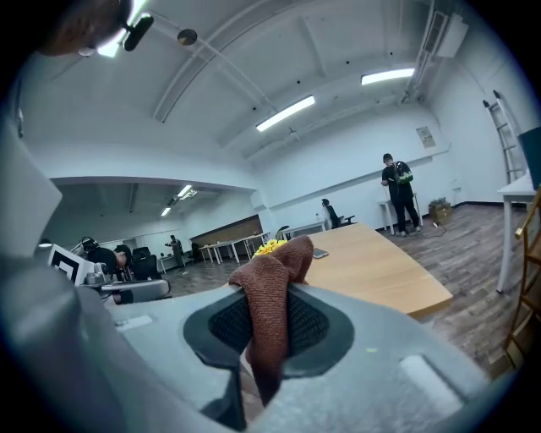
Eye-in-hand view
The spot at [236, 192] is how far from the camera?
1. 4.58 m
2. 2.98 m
1. 4.58 m
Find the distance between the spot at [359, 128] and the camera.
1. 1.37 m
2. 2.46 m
2. 2.46 m
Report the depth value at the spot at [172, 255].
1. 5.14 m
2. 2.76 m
1. 5.14 m
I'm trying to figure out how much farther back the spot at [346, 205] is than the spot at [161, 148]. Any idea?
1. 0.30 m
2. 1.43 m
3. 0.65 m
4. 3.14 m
2. 1.43 m
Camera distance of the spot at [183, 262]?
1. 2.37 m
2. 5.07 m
2. 5.07 m
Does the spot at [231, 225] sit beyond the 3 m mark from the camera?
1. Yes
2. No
1. Yes
